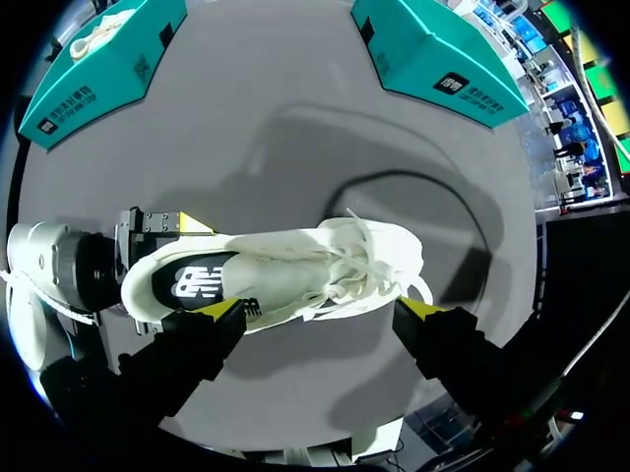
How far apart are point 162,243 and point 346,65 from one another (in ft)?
1.247

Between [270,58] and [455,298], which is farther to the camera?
[455,298]

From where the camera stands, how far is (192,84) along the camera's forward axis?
8.40 inches

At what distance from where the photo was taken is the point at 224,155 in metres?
0.223

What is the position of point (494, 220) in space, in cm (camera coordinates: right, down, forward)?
(37.4, -1.2, 33.0)

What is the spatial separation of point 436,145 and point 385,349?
1.112ft

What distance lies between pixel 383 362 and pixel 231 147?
0.360 meters

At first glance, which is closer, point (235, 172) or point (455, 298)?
point (235, 172)

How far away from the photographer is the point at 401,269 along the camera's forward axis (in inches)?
7.99

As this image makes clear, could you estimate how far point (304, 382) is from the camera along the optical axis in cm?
22.3

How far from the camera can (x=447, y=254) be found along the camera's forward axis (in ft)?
0.942

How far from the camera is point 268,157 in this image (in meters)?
0.235

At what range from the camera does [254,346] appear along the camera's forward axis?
0.214 metres

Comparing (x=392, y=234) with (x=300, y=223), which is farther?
(x=300, y=223)

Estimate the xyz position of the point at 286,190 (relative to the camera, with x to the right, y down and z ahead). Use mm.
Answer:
(-38, -42, 238)

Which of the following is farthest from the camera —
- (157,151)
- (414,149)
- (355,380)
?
(414,149)

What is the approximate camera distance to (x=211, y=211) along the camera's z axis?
0.216m

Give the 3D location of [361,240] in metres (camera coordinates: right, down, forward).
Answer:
(0.038, 0.013, 0.187)

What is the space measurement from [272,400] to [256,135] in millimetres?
358

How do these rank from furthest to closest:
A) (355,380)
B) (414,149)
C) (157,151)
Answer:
(414,149) > (355,380) > (157,151)

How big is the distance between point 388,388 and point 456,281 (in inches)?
8.37

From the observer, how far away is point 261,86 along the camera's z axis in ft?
0.780

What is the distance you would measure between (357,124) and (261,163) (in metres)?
0.145
